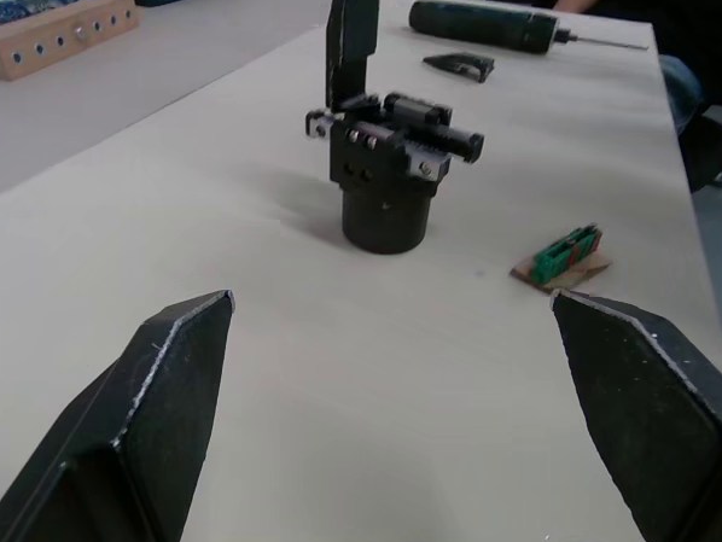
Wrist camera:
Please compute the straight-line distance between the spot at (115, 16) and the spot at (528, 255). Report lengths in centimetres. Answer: approx 48.2 centimetres
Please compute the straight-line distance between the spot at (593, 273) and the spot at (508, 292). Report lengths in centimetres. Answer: approx 5.0 centimetres
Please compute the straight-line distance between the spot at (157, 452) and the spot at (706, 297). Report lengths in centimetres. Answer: approx 26.2 centimetres
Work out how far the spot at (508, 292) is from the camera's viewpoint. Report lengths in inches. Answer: The spot at (508, 292) sits about 9.1 inches away.
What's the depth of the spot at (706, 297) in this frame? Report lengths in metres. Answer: Roughly 0.235 metres.
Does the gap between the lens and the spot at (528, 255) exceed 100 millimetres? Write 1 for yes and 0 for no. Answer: 1
